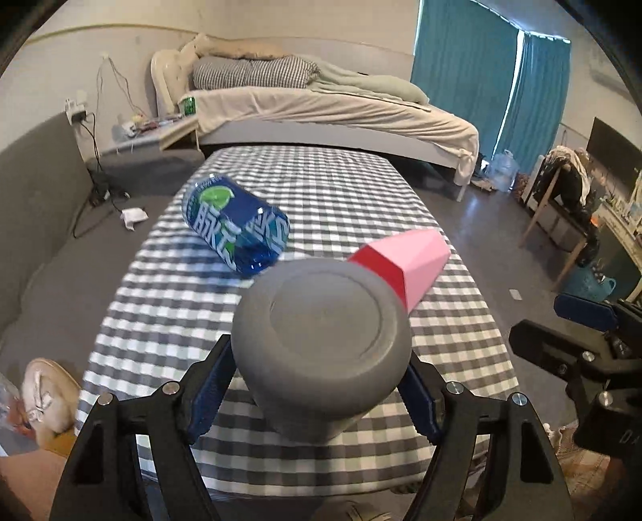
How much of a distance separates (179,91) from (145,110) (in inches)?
10.43

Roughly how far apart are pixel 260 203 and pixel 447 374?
214mm

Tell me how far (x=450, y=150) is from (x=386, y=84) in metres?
0.779

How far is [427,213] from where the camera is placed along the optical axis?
0.346m

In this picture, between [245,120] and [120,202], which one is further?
[245,120]

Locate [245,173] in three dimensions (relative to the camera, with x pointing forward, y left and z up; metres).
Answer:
(0.390, 0.114, 0.173)

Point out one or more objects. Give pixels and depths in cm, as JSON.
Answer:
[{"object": "grey cup", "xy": [321, 337], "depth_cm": 7.7}]

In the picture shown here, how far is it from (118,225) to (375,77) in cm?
201.0

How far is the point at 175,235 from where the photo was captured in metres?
0.263

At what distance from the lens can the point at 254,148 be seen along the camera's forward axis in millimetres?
492

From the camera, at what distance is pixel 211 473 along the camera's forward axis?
10.8 centimetres

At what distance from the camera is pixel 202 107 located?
112.6cm

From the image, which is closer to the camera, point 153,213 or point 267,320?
point 267,320

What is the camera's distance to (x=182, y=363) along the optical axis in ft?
0.527

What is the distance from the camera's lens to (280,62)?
3.833 ft

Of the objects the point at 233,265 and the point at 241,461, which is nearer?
the point at 241,461

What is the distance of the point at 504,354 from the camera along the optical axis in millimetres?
181

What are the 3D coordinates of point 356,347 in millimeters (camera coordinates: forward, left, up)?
(76, -14, -23)
